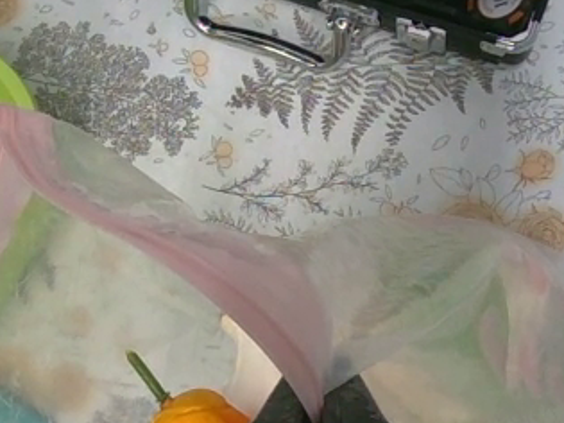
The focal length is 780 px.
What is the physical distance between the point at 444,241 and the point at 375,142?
7.3cm

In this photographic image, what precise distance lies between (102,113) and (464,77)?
22.0cm

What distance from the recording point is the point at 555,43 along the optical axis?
1.468 feet

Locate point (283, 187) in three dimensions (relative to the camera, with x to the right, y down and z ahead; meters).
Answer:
(0.002, -0.013, 0.461)

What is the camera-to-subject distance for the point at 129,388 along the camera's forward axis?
473 millimetres

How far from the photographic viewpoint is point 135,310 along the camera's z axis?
476 mm

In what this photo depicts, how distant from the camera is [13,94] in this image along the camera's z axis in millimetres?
414

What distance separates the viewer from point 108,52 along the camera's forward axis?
1.637 ft

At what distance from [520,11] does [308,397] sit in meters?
0.359

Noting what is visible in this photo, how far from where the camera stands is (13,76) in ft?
1.366

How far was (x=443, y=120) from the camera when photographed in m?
0.451

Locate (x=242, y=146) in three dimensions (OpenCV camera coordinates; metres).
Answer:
(-0.023, -0.038, 0.471)

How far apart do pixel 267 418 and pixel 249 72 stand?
38.8cm

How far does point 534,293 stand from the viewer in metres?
0.407

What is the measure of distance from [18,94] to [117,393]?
18.4cm

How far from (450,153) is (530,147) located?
0.046 m

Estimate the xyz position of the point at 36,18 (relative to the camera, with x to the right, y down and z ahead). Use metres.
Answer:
(-0.155, -0.121, 0.512)

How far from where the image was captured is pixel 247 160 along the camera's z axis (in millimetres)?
468
